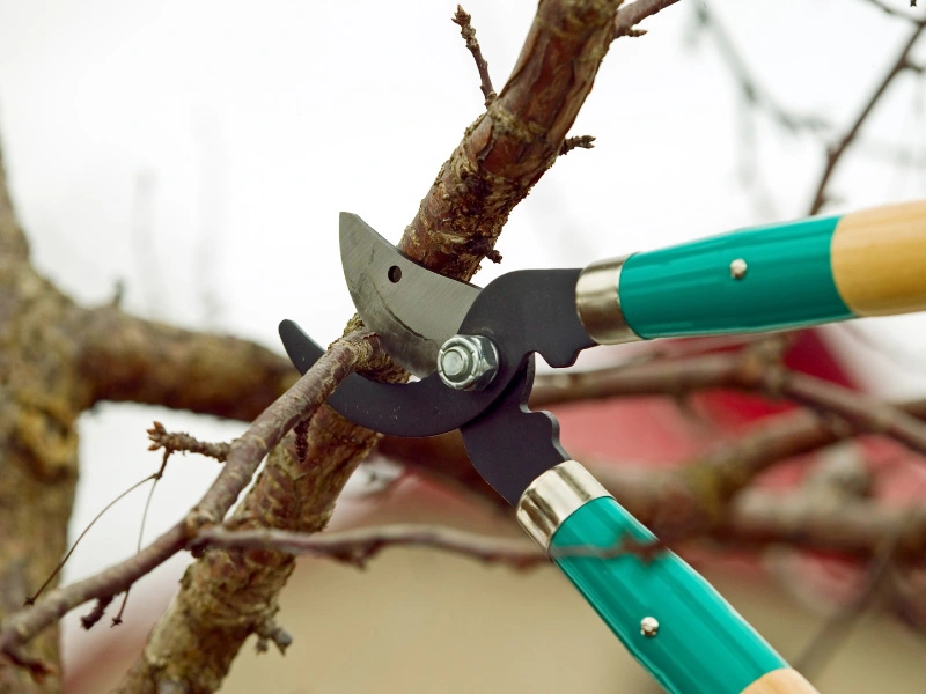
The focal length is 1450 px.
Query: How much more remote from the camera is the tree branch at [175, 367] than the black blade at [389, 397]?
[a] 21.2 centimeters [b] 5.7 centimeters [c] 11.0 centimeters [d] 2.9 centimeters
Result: [a] 21.2 centimeters
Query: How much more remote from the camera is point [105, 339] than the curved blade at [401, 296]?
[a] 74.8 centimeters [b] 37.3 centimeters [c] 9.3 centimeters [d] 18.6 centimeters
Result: [d] 18.6 centimeters
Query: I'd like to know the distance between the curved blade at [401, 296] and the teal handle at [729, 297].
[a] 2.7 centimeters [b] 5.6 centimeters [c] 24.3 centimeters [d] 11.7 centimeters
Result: [d] 11.7 centimeters
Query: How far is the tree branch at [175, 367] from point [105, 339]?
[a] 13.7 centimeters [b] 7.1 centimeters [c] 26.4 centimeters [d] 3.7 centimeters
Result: [d] 3.7 centimeters
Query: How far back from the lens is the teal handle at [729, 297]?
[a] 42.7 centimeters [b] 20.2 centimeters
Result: [a] 42.7 centimeters
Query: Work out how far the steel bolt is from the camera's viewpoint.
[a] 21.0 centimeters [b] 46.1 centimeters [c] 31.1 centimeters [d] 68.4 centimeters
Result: [b] 46.1 centimeters
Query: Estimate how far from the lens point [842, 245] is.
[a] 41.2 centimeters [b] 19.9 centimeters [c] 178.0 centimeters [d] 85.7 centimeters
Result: [a] 41.2 centimeters
